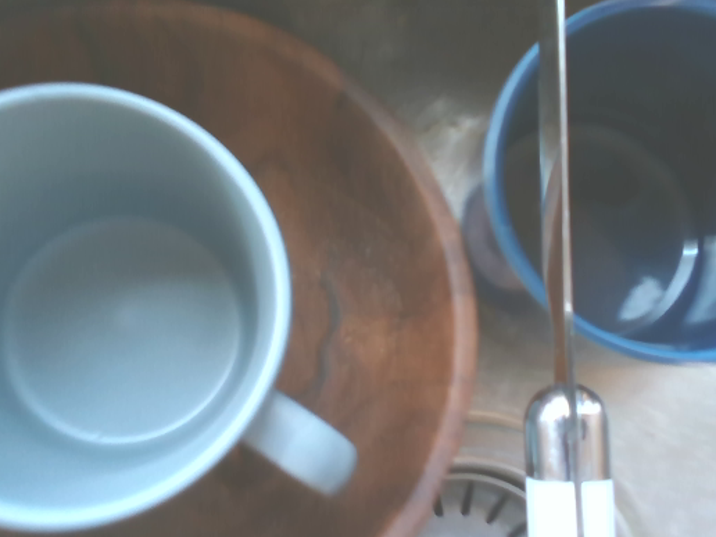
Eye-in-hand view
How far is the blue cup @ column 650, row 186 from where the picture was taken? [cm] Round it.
~29 centimetres
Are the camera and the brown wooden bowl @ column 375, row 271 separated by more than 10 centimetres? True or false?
True
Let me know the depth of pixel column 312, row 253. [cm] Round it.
~27 centimetres
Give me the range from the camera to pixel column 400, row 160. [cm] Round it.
~24 centimetres
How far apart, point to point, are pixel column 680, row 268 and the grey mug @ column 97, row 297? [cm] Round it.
~19 centimetres
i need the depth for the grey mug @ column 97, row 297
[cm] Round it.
~27 centimetres
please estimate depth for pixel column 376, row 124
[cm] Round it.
~24 centimetres
